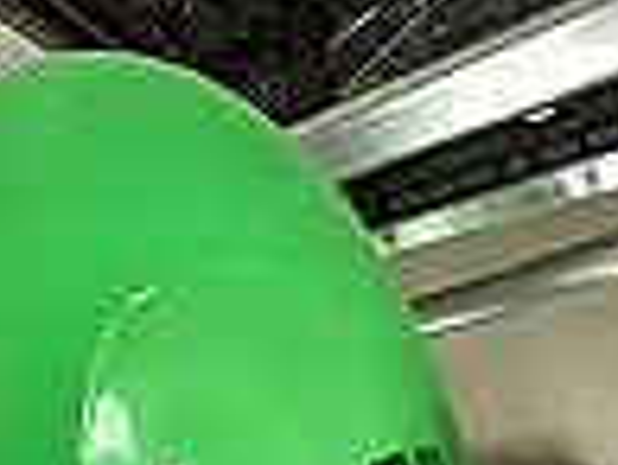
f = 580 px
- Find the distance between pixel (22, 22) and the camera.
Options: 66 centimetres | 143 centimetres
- 66 centimetres
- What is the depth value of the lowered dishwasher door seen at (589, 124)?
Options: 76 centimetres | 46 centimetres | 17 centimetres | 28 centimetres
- 28 centimetres
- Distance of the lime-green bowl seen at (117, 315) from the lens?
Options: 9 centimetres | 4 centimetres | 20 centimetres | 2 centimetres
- 20 centimetres
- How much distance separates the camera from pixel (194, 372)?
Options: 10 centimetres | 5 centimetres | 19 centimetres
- 19 centimetres
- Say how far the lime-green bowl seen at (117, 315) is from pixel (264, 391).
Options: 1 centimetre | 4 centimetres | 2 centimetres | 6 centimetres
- 6 centimetres
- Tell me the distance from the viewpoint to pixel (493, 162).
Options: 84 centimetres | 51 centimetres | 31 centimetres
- 31 centimetres
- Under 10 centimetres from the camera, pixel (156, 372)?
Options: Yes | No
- No
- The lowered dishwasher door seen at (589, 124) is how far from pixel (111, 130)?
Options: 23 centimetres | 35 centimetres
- 23 centimetres
